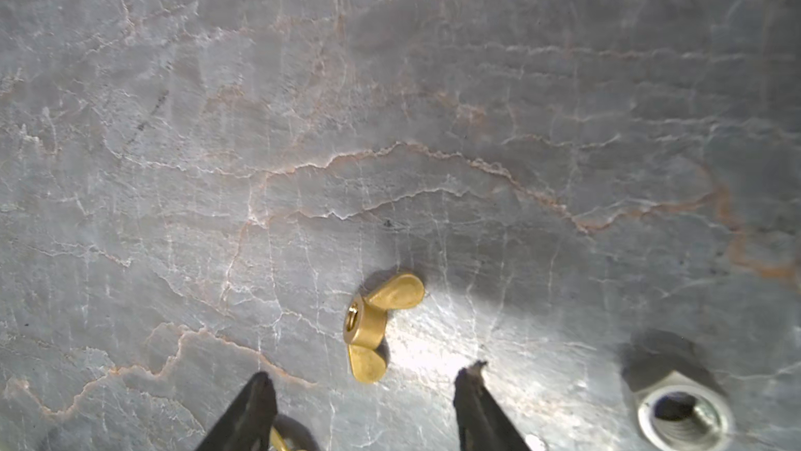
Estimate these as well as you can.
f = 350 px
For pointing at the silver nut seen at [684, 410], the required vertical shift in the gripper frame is down.
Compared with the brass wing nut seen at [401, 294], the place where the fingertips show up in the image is lower.
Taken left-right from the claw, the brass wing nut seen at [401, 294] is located 1.8 cm right.
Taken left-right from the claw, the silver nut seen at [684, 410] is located 10.6 cm right.
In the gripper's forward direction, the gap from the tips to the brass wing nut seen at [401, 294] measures 4.4 cm.
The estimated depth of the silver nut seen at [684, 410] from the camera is 11.4 cm.
